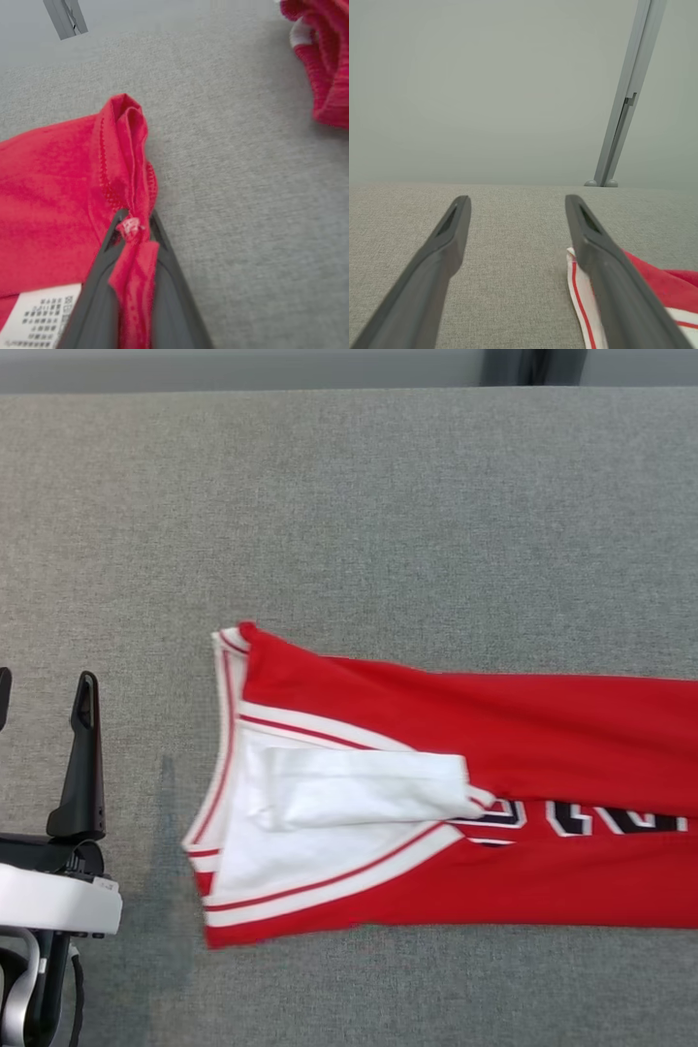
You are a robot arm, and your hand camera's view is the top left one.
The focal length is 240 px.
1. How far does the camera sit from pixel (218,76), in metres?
0.167 metres.
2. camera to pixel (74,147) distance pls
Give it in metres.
0.122 metres.
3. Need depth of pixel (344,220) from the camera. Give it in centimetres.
10.2 centimetres.
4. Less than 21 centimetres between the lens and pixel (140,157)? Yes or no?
Yes.
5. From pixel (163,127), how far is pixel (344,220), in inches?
3.6 inches.
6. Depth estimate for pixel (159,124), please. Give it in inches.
5.6 inches.
